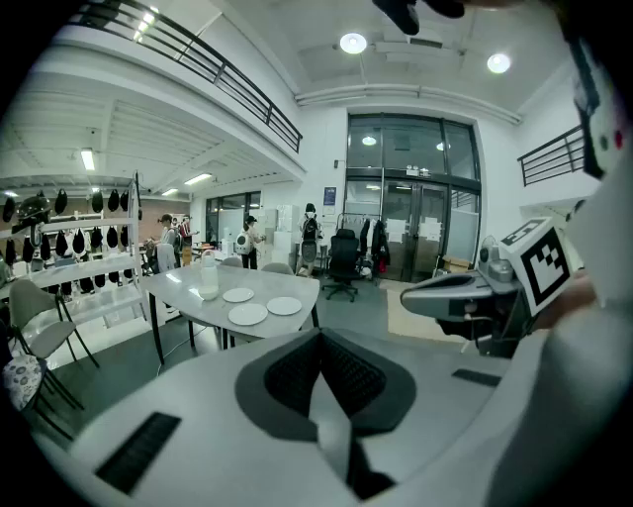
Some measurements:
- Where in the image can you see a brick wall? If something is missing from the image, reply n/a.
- n/a
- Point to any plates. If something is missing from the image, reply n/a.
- (246,315)
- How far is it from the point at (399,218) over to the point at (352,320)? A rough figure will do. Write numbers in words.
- Two hundred sixty-two centimetres
